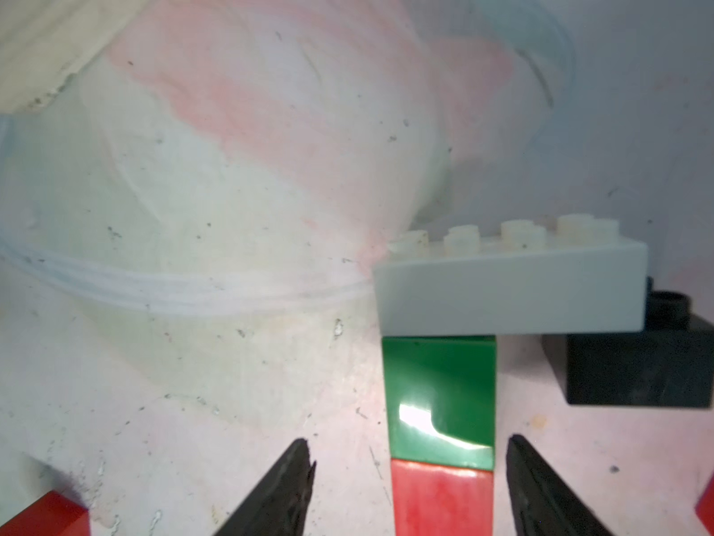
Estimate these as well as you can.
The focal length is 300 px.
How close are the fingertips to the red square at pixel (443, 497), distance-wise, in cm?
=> 1.7
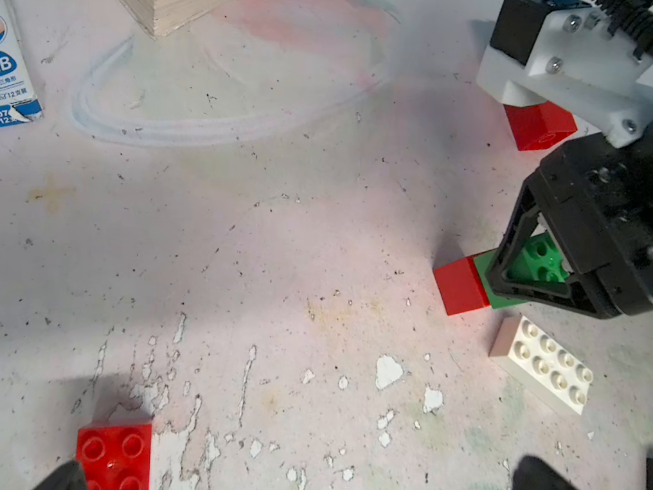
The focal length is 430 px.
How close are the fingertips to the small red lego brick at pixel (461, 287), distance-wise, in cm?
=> 21.8
